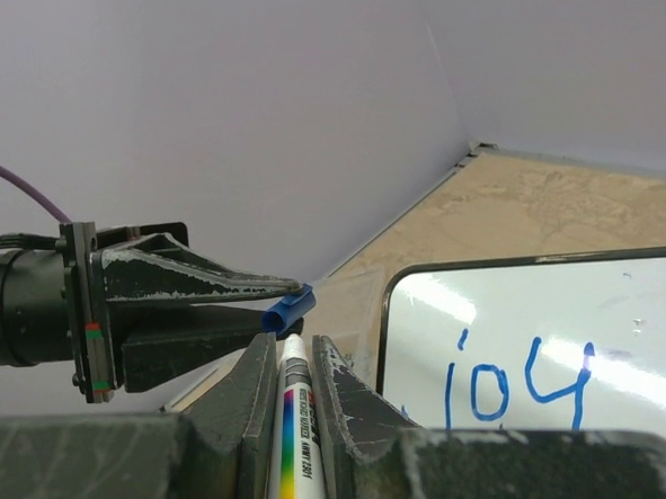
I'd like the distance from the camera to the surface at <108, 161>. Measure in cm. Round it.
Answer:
59 cm
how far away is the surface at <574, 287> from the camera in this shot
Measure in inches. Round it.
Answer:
11 in
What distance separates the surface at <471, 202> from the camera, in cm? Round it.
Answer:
71 cm
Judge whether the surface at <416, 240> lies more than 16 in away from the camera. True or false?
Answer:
true
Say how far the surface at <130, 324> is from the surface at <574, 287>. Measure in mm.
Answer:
237 mm
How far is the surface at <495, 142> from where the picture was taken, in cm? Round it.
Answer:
81 cm
